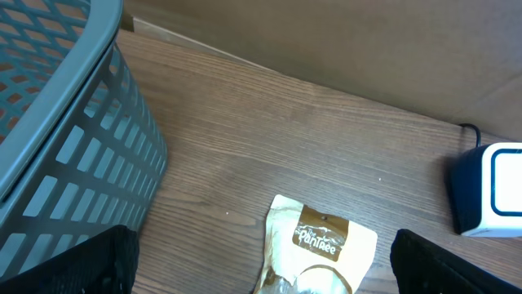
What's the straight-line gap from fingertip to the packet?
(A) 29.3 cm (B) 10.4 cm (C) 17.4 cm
A
